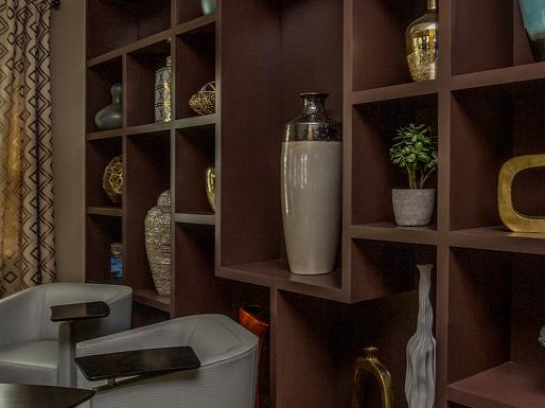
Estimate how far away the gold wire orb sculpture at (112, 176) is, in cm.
397.1
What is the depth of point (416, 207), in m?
2.082
